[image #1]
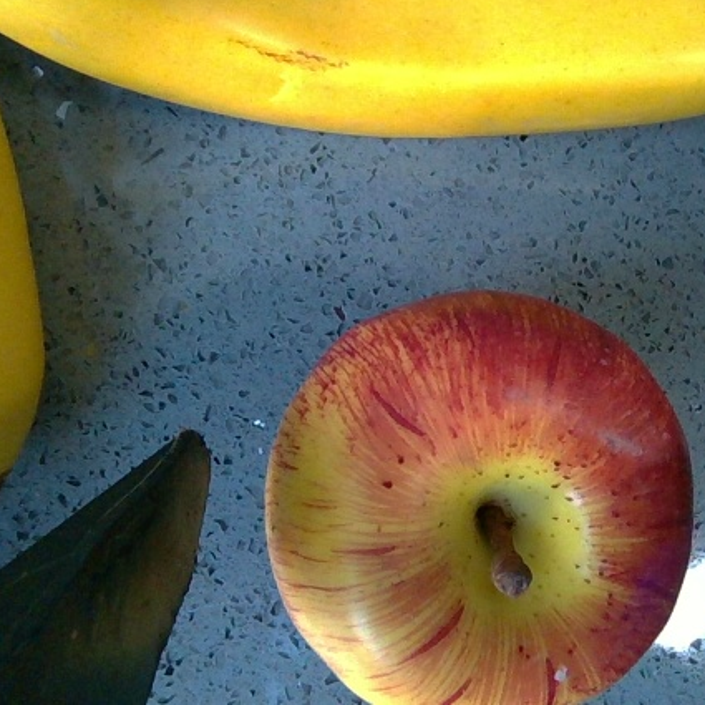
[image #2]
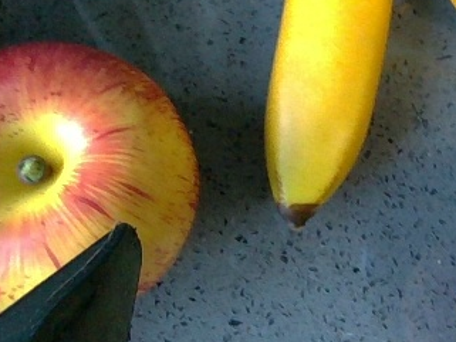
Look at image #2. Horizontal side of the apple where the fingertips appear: right
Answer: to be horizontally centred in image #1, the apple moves left.
